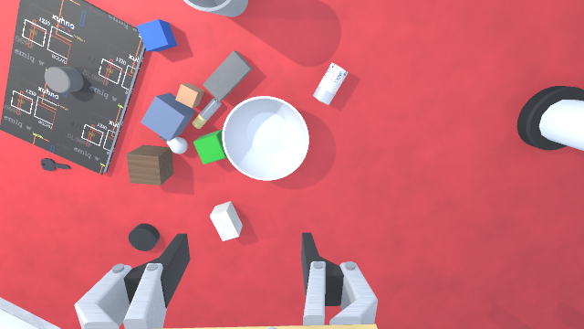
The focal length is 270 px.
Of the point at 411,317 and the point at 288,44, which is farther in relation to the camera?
the point at 411,317

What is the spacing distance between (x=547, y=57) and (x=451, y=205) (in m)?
0.243

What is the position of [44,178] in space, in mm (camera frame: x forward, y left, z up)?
(446, 403, -23)

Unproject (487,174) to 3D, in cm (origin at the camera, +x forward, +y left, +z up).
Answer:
(43.3, -31.0, -1.5)

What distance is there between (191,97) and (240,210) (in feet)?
0.650

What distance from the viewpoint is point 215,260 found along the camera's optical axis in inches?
19.64

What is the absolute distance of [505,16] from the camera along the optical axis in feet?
1.170

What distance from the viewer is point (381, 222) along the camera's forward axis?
0.466m

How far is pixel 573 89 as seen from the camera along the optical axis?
1.207 ft

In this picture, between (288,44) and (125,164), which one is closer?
(288,44)

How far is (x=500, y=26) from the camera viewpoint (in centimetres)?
36.0

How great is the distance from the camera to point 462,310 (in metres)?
0.533

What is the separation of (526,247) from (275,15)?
1.852ft

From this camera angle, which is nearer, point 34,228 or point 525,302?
point 34,228

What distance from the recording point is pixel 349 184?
44.2cm

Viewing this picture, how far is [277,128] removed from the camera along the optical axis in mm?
408

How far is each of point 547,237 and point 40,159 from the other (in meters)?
0.852
